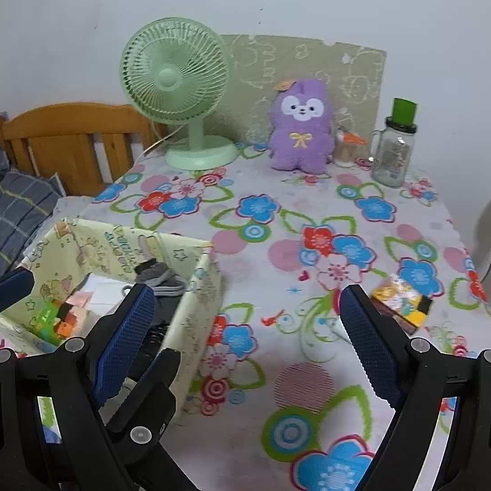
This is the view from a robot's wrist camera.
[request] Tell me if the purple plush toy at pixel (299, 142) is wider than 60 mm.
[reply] yes
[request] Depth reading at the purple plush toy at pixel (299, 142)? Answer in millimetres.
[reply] approx. 558 mm
